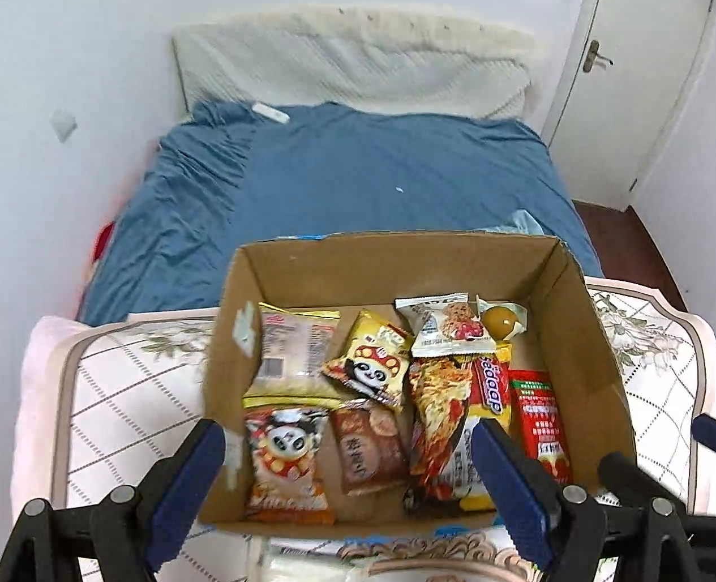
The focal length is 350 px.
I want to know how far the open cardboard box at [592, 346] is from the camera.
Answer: It's about 267 mm away.
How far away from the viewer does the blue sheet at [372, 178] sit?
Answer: I'd estimate 1042 mm.
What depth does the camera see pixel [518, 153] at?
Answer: About 1153 mm from the camera.
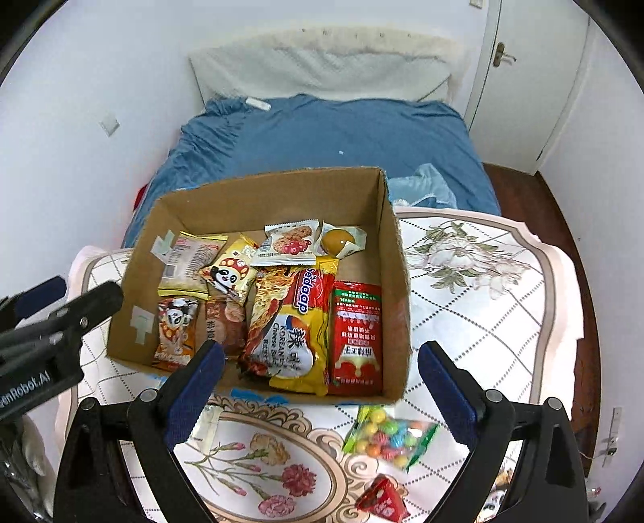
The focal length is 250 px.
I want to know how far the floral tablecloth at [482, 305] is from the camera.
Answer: It's about 233 mm away.
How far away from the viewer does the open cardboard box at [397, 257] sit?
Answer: I'd estimate 231 mm.
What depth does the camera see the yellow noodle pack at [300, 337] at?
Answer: About 255 mm from the camera.
